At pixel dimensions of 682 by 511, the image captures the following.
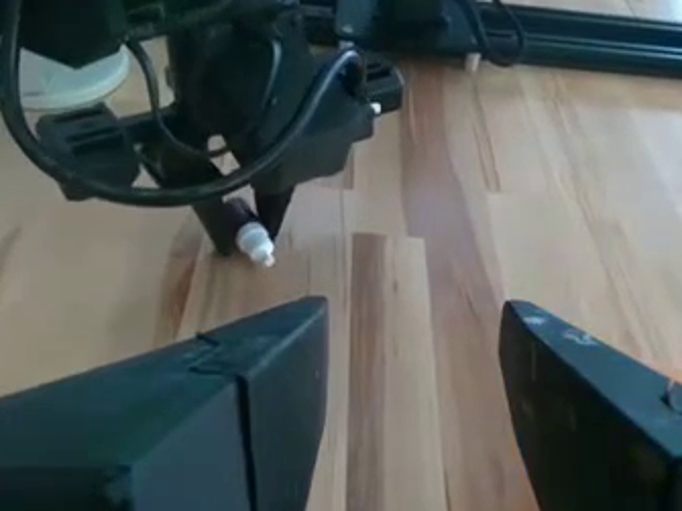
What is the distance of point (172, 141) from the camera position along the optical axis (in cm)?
30.3

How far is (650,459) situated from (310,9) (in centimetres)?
54.6

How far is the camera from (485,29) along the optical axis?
0.56 metres

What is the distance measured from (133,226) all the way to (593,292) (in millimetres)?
273

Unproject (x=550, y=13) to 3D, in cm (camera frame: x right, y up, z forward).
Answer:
(19.6, 22.7, 59.7)

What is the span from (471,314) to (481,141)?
0.16 meters

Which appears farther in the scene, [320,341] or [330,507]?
[330,507]

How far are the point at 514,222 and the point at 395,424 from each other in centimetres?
16.8

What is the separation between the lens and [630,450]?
6.6cm

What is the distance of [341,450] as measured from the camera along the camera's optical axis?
1.006ft

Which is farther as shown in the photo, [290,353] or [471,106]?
[471,106]

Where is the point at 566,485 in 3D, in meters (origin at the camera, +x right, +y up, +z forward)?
(0.028, -0.028, 0.082)

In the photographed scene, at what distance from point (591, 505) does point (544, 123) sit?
1.520 feet

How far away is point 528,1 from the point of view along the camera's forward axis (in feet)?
2.03

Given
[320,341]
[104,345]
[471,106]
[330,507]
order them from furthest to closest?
[471,106] → [104,345] → [330,507] → [320,341]

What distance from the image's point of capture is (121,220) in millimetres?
393

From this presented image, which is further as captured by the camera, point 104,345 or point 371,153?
point 371,153

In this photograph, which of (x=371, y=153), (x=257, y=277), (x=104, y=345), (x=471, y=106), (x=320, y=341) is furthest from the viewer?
(x=471, y=106)

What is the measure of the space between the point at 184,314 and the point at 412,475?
0.14m

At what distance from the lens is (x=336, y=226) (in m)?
0.41

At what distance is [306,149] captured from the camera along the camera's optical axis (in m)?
0.28

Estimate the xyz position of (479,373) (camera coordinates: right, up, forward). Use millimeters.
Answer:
(72, -60, 342)

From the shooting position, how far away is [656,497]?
0.203 ft
